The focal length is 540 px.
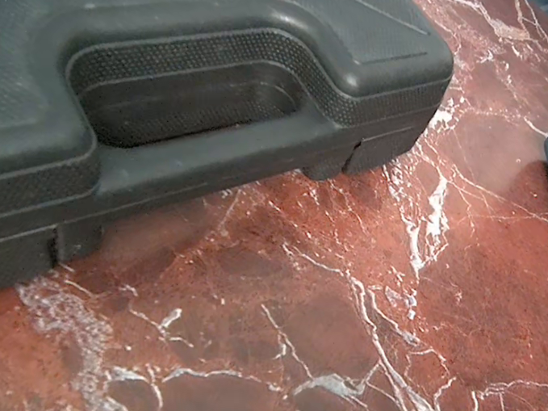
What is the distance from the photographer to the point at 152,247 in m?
0.231

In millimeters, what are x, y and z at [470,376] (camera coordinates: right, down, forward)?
(87, 72, 225)

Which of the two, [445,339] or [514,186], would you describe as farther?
[514,186]

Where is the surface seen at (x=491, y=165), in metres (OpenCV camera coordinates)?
(0.130, -0.023, 0.306)

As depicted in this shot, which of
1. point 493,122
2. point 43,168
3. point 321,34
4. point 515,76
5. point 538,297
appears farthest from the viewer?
point 515,76

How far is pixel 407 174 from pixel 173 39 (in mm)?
134

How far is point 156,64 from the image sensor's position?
0.219m

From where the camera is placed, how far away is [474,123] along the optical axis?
0.325 metres

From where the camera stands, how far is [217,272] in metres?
0.231

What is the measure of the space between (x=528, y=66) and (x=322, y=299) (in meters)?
0.258

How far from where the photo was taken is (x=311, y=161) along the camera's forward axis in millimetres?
240

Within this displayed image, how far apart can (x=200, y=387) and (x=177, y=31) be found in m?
0.121

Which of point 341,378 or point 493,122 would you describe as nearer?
point 341,378

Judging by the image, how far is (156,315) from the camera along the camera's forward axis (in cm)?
21.6

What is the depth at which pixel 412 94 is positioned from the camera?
0.239 m

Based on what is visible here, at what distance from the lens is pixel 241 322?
0.220 metres

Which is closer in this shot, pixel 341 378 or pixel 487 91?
pixel 341 378

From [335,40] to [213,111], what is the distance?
61 mm

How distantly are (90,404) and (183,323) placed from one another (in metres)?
0.040

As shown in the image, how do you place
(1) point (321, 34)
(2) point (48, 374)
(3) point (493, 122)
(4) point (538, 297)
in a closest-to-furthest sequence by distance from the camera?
(2) point (48, 374)
(1) point (321, 34)
(4) point (538, 297)
(3) point (493, 122)

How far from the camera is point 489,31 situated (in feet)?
1.281

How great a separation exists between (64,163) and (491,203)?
0.212 meters

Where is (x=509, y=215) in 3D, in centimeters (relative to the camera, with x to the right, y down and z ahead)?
(13.3, 0.5, 28.7)
